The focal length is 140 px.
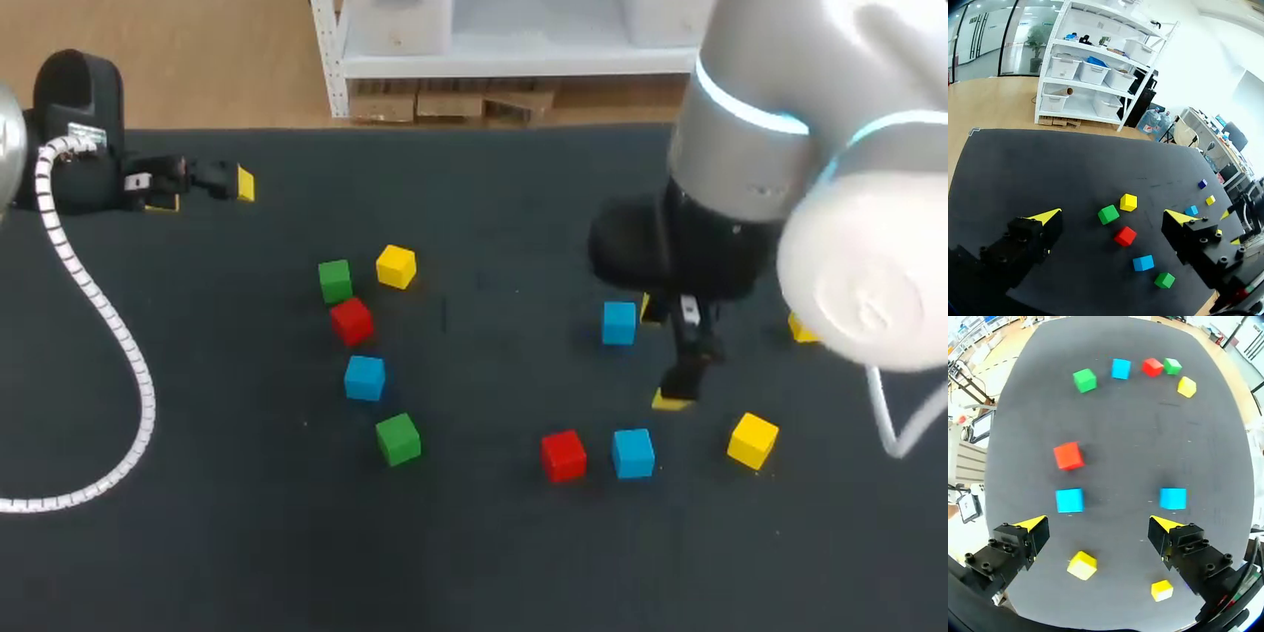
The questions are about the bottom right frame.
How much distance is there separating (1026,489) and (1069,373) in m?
0.24

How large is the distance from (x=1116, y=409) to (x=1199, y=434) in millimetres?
168

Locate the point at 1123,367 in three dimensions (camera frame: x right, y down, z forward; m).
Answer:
(0.034, -0.195, 0.200)

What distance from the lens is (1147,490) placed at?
20.5cm

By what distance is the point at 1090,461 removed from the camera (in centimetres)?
20.7

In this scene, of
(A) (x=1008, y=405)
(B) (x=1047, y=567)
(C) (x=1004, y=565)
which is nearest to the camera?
(C) (x=1004, y=565)

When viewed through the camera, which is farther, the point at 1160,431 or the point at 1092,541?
the point at 1160,431

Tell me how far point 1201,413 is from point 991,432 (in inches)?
17.47

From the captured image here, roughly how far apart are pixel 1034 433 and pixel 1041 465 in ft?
0.20

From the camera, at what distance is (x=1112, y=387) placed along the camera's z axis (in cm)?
22.2

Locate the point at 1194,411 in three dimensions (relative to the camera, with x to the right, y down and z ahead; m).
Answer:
(0.185, -0.129, 0.224)

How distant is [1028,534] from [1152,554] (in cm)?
20.1

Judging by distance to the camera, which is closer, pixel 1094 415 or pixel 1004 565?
pixel 1004 565

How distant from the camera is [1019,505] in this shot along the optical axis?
19.6 cm

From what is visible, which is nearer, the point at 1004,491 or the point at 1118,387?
the point at 1004,491

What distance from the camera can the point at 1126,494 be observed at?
20.4 cm

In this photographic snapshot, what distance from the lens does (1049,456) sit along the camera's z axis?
206 millimetres

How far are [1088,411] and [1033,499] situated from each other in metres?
0.17

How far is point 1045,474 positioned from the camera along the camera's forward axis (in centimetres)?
20.3

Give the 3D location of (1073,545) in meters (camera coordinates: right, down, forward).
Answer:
(-0.051, 0.111, 0.194)

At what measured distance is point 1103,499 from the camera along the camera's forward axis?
0.664 feet

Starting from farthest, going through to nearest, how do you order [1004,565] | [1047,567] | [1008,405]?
[1008,405], [1047,567], [1004,565]

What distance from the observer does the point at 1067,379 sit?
22.2 cm
